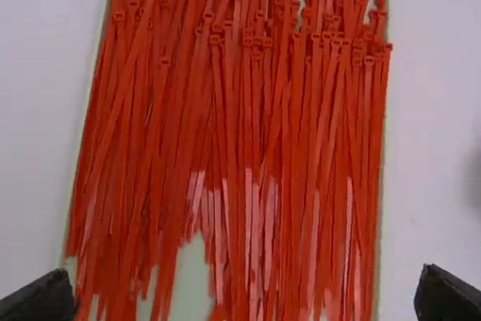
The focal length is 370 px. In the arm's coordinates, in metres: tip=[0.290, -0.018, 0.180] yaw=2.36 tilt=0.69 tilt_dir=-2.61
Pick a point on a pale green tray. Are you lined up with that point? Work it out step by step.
Pale green tray: pixel (180, 282)
Spot straight below the gripper: (192, 249)
Offset right in the picture ≈ -0.009 m
Offset up in the picture ≈ -0.025 m
Picture right, in the arm's axes = (cos(yaw), sin(yaw)) = (cos(2.36), sin(2.36)) = (-0.710, 0.704)
Picture up, in the arm's axes = (-sin(yaw), cos(yaw)) = (-0.704, -0.710)
Move = offset right * picture right + offset up * picture up = -0.009 * (-0.710, 0.704) + (-0.025) * (-0.704, -0.710) = (0.024, 0.011) m
Goal = tip + move = (0.290, -0.018) + (0.024, 0.011) = (0.314, -0.007) m
Length of the move = sqrt(0.024^2 + 0.011^2) = 0.026 m
Lined up (within 0.02 m)? 0.026 >= 0.02, so no
